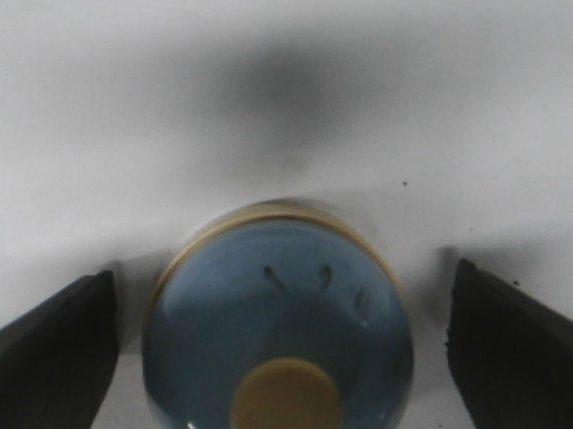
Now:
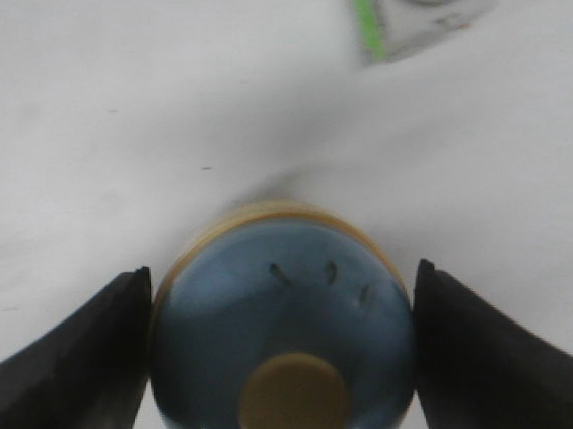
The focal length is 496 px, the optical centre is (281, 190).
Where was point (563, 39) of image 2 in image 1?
out of view
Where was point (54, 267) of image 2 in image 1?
hidden
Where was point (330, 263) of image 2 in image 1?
moved
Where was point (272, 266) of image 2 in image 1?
moved
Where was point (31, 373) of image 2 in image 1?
on the gripper
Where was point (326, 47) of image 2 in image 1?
out of view
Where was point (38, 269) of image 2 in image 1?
hidden
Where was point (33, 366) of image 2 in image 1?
on the gripper
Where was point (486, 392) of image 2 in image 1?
on the gripper
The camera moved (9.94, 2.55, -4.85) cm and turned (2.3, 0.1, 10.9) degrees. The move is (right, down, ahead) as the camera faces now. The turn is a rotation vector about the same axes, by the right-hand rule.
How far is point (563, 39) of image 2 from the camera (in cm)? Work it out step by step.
In image 1: out of view, so can't triangulate
Depth by eye ≈ 18.7 cm
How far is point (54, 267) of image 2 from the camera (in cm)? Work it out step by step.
In image 1: hidden, so can't triangulate
Depth by eye ≈ 17.6 cm
